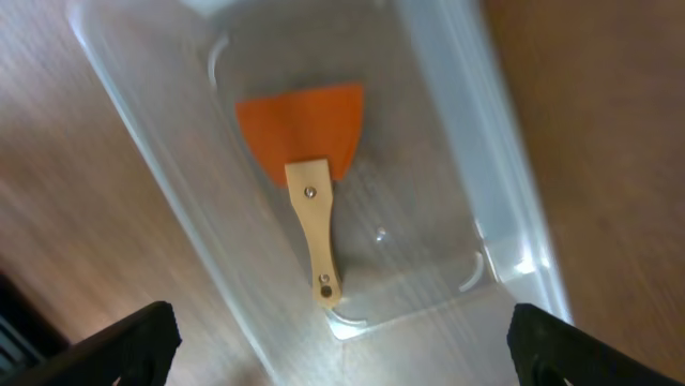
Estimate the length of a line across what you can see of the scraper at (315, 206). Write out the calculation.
Real size ~ 18.1 cm
Endpoints: (298, 92), (331, 307)
Apparent size = sqrt((331 - 298)**2 + (307 - 92)**2) = 218 px
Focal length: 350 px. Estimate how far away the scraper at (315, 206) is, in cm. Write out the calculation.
Distance from the camera = focal length * real size / apparent size = 350 * 18.1 / 218 = 29.1 cm
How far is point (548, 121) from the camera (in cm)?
27.3
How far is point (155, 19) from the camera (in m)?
0.27
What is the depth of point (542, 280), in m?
0.31
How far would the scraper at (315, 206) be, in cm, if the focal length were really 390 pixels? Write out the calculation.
Distance from the camera = focal length * real size / apparent size = 390 * 18.1 / 218 = 32.4 cm
